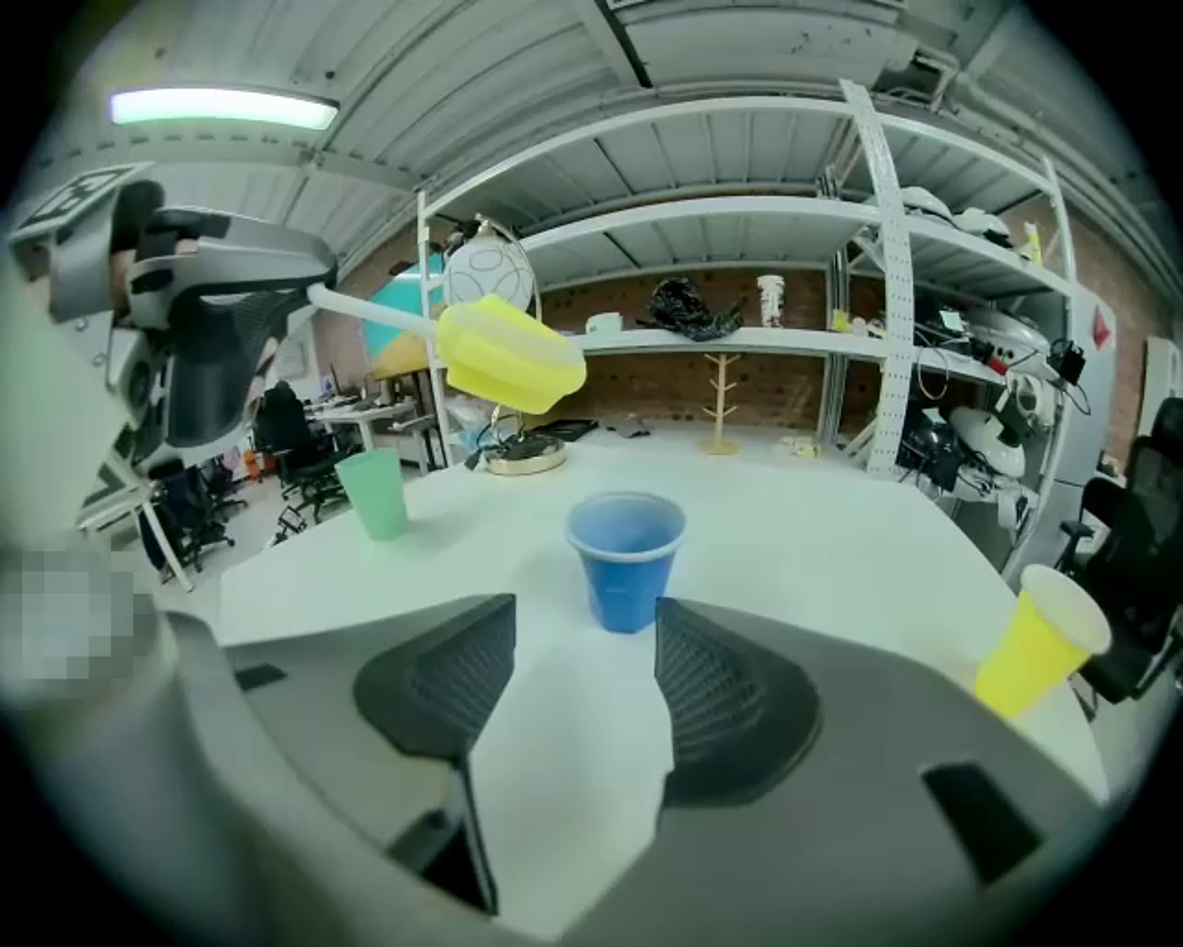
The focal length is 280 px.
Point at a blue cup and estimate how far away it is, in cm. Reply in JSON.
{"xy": [625, 537], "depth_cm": 18.8}
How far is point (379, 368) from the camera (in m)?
2.031
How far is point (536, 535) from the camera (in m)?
0.293
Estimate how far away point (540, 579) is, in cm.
22.8
